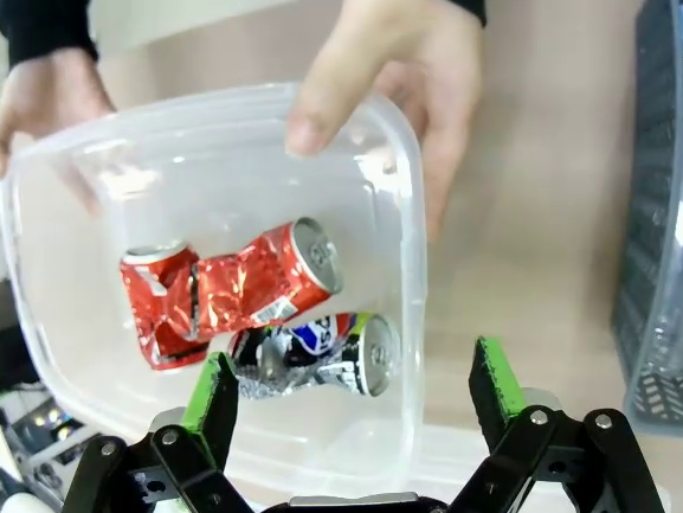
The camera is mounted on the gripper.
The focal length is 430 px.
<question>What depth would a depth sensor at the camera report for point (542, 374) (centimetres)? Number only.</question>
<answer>34.0</answer>
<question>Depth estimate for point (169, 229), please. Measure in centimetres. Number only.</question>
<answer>33.4</answer>
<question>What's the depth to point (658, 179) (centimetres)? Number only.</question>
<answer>20.4</answer>
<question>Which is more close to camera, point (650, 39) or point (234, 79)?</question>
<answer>point (650, 39)</answer>
